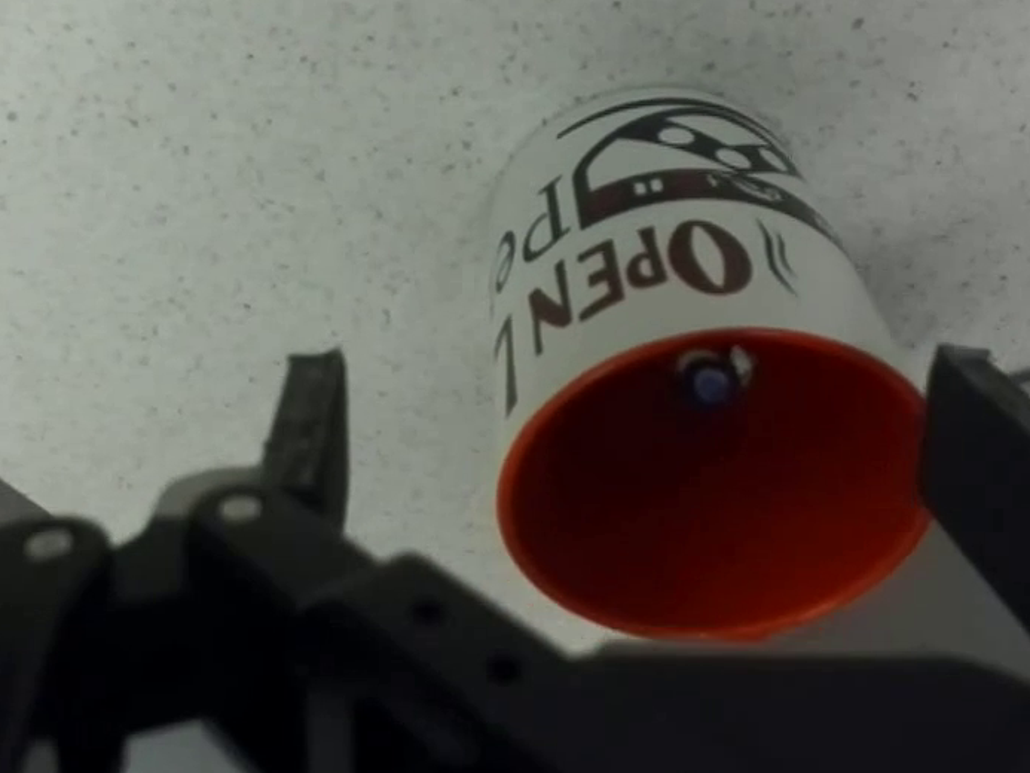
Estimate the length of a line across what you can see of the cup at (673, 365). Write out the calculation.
True span ≈ 7.6 cm
Opposite edges: (494, 373), (901, 356)
Span in the image = √((901 - 494)² + (373 - 356)²) = 407 px
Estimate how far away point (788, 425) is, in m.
0.250
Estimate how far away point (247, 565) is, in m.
0.106
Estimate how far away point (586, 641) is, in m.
0.379
